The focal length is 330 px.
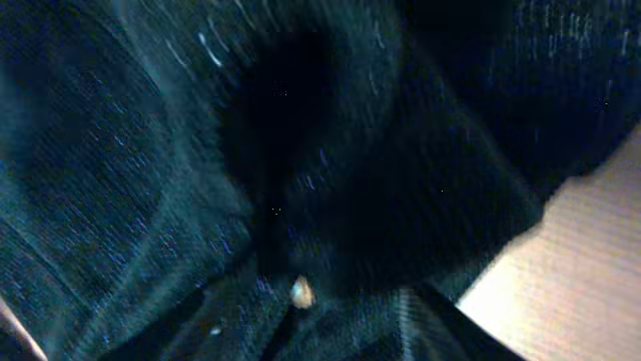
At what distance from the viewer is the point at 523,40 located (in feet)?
0.318

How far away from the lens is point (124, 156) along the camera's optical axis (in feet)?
0.436

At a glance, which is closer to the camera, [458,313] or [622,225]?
[458,313]

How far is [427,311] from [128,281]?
0.400ft

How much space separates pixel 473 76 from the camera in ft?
0.336

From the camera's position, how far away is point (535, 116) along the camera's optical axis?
0.334 feet

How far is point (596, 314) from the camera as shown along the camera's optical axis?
0.429 feet

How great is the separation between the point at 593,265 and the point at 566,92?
0.249 ft

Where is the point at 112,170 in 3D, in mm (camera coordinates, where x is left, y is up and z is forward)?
(85, 3, 135)

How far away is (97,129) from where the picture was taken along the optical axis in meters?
0.134

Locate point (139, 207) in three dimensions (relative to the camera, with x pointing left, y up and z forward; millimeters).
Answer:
(73, -11, 132)

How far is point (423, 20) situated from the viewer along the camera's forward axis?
0.342 ft

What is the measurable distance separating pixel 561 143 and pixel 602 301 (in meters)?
0.075

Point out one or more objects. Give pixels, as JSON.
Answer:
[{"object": "dark cloth", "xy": [151, 150]}]

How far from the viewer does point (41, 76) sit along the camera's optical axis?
13.7 centimetres

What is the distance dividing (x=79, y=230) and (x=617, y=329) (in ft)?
0.742

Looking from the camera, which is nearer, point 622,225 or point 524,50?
point 524,50

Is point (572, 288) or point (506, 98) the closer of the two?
point (506, 98)
